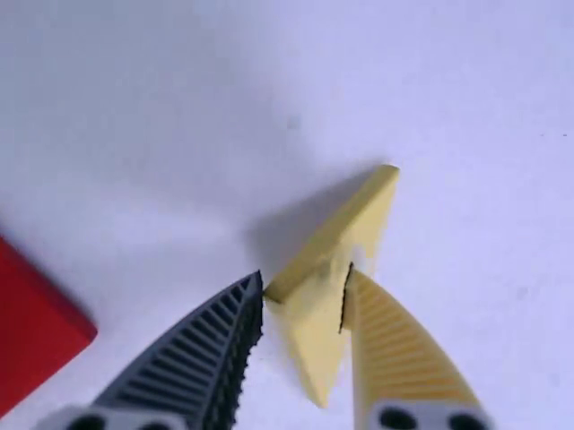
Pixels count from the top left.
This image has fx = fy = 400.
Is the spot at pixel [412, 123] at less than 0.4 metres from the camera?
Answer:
yes
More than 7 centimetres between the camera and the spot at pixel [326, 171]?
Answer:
yes
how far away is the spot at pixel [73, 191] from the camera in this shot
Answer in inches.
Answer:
5 inches
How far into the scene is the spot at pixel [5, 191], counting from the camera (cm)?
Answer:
13 centimetres
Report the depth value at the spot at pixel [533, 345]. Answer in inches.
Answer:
7 inches
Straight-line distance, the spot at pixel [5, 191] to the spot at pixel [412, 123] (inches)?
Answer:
6 inches
